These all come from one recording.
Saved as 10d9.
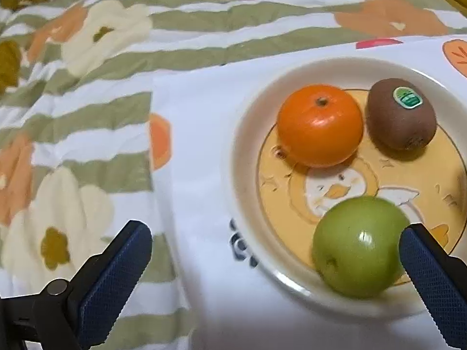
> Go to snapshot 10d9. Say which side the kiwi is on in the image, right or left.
Right
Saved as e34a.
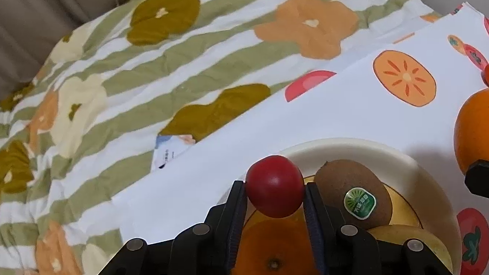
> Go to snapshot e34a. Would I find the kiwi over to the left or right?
Right
